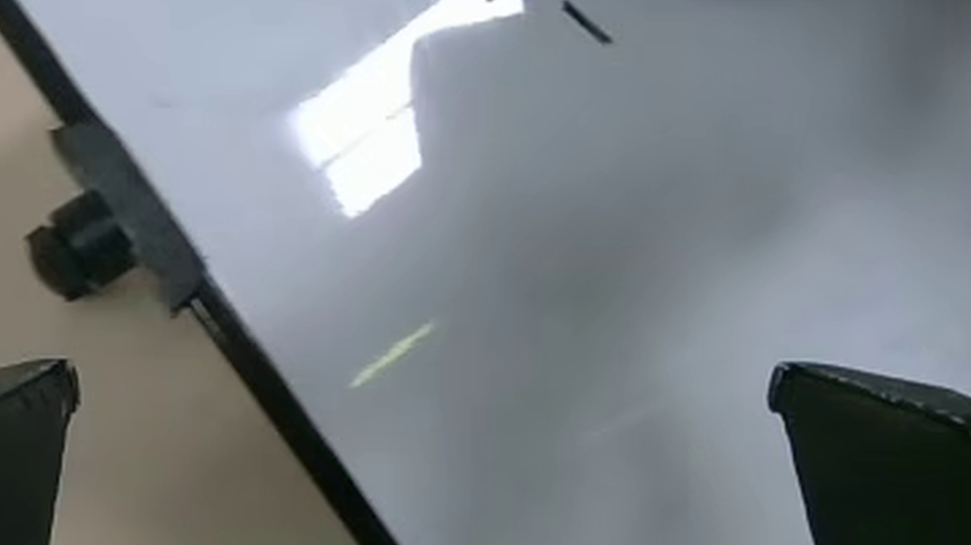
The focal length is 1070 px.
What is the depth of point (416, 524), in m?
0.158
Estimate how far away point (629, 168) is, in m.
0.173
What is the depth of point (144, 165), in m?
0.157
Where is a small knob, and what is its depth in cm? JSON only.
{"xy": [76, 236], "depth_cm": 14.6}
